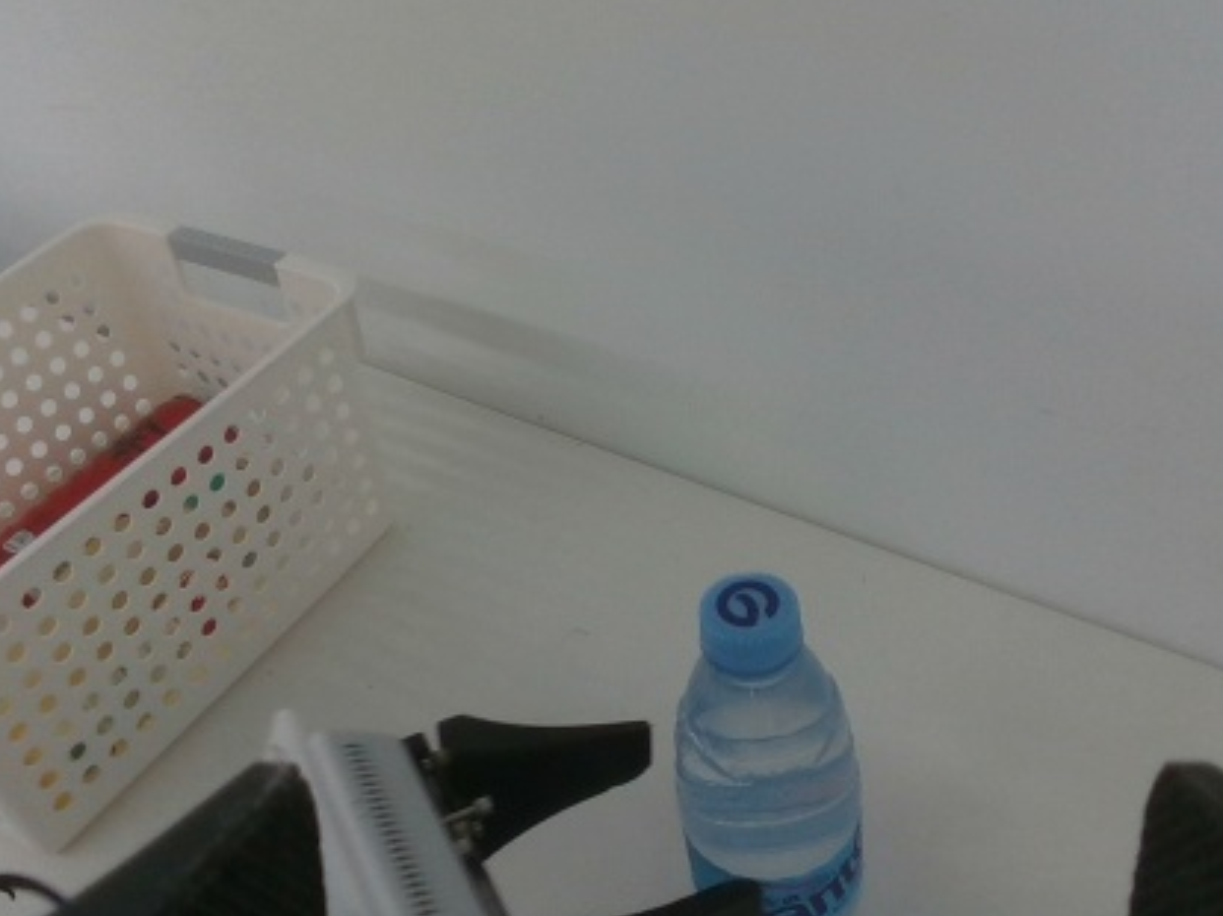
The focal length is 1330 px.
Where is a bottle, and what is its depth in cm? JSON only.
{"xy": [763, 734], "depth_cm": 41.5}
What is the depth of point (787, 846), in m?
0.438
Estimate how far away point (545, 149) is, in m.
0.584
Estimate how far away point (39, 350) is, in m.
0.664
